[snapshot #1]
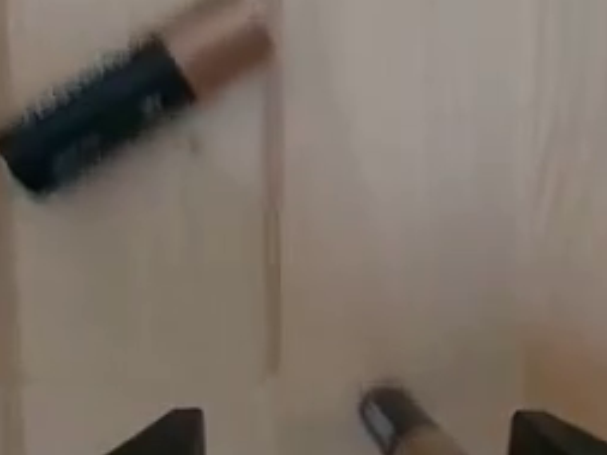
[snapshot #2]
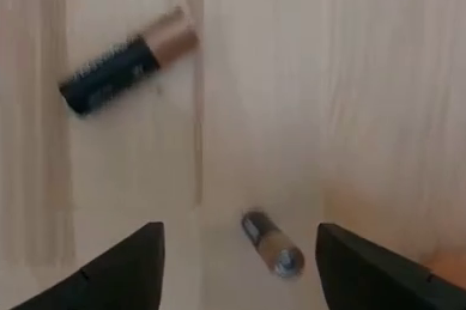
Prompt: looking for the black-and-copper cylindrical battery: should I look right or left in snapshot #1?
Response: left

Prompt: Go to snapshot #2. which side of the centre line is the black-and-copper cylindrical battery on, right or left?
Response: left

